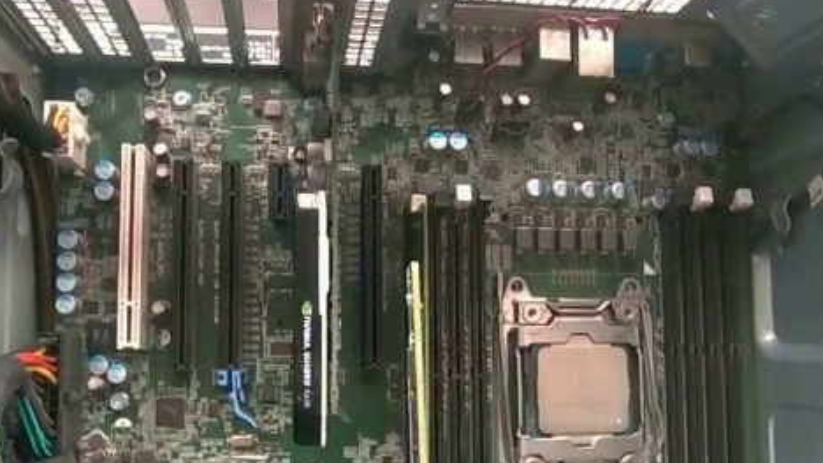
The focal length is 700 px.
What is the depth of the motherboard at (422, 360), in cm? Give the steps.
Actual size ~ 26.5 cm
Edges: (83, 378), (669, 347)
Size in pixels = sqrt((669 - 83)**2 + (378 - 347)**2) = 587 px
Distance = focal length * actual size / size in pixels = 700 * 26.5 / 587 = 31.6 cm
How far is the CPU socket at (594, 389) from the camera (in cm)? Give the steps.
Actual size ~ 7.5 cm
Edges: (498, 389), (655, 389)
Size in pixels = 655 - 498 = 157 px
Distance = focal length * actual size / size in pixels = 700 * 7.5 / 157 = 33.4 cm
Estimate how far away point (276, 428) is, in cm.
30.4
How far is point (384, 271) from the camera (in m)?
0.314
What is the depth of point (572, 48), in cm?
30.7
